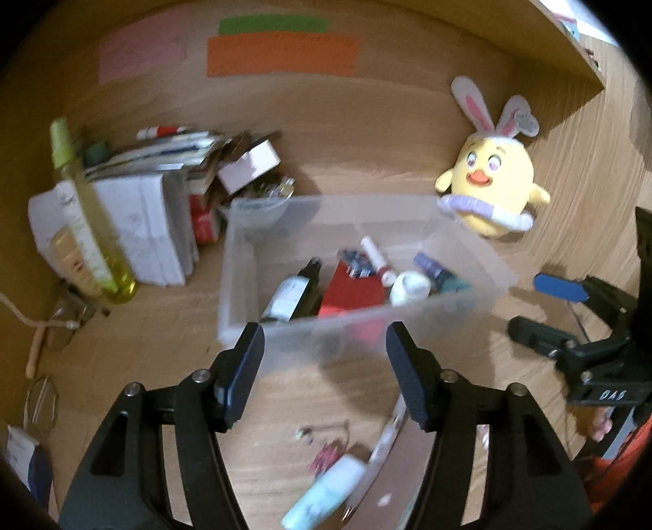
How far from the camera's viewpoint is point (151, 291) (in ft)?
0.795

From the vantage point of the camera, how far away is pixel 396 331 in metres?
0.102

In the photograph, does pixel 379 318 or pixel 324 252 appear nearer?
pixel 379 318

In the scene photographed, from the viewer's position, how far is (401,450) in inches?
5.49

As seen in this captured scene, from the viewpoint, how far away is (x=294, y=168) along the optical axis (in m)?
0.364

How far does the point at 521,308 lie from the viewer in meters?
0.261

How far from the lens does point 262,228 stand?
274 mm

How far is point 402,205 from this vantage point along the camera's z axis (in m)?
0.297

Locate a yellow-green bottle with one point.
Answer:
[90, 220]

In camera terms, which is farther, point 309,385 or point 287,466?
point 309,385

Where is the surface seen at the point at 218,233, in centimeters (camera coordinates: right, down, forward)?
(-14.2, -4.0, 30.8)

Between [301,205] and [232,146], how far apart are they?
13.0 centimetres

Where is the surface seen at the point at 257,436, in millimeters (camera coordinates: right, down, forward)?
(-52, 130, 152)

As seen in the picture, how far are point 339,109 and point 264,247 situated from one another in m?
0.226

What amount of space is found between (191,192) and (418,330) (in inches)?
10.69

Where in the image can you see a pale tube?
(326, 495)

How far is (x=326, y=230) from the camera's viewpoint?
29.7 cm

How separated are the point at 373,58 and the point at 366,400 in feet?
1.371

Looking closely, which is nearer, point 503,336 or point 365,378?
point 365,378

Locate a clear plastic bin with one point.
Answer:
(245, 245)
